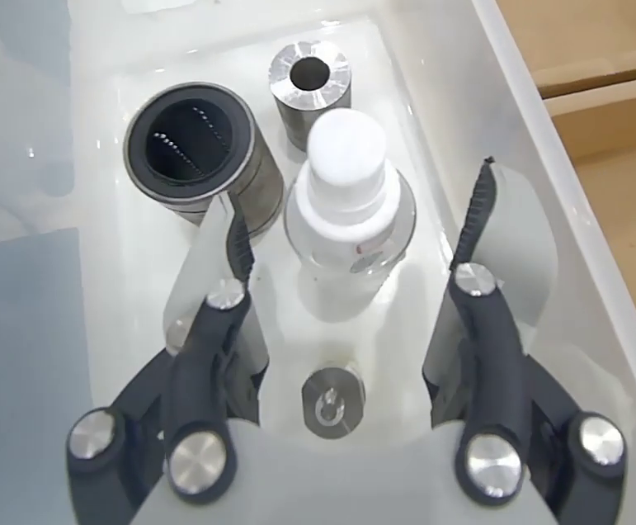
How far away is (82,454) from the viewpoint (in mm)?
75

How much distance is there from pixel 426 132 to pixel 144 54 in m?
0.174

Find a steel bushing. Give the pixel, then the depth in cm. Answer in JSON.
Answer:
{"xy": [309, 92], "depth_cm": 16.7}

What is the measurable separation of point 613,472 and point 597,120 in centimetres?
14.4

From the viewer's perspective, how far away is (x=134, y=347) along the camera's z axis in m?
0.214

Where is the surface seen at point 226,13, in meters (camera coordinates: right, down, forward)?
(-0.054, -0.140, 0.208)

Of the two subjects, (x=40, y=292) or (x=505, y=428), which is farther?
(x=40, y=292)

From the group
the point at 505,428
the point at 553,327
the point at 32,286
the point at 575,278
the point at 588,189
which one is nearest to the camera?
the point at 505,428

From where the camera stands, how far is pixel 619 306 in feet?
0.323

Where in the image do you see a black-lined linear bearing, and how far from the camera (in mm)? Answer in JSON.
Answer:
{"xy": [200, 158], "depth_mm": 193}

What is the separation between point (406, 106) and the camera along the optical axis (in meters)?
0.213

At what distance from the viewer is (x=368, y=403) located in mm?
197

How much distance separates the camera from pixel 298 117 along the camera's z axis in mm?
175

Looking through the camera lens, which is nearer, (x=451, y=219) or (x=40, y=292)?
(x=40, y=292)

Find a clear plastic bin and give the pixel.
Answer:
(492, 18)

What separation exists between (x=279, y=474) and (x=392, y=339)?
5.61 inches

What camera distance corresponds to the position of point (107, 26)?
0.204 meters

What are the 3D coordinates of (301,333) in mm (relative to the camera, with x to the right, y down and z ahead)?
(-8, 34, 205)

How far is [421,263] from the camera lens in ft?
0.663

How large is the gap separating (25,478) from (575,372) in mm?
186
